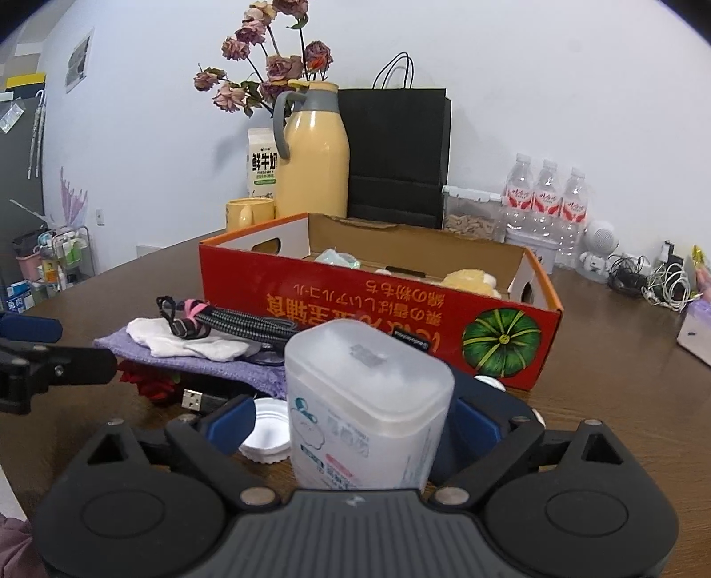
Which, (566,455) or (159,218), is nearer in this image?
(566,455)

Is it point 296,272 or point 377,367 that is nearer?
point 377,367

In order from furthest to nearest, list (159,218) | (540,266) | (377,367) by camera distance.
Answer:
(159,218) > (540,266) > (377,367)

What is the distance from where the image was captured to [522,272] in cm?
37.0

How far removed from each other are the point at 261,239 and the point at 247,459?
28.9cm

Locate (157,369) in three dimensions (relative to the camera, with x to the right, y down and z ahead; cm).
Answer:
(-12.2, 3.0, 17.5)

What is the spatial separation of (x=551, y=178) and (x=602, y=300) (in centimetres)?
29.3

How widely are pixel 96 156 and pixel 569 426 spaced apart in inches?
76.38

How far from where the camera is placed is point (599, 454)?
0.07 metres

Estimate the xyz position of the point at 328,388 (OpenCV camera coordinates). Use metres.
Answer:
(-0.009, 0.021, 0.100)

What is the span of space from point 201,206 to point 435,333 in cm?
100.6

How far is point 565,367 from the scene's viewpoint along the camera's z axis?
10.57 inches

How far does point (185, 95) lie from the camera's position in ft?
2.68

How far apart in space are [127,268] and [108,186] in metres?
1.18

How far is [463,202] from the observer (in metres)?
0.57

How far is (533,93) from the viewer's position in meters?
0.51

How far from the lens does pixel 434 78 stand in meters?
0.58

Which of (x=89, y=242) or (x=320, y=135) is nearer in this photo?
(x=320, y=135)

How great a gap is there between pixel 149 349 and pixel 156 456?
0.414 feet

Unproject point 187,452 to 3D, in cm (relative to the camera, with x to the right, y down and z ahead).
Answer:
(-4.1, 3.2, 6.8)

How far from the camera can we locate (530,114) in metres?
0.54

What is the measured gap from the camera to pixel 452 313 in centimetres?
22.8

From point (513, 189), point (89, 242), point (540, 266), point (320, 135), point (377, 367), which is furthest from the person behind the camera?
point (89, 242)
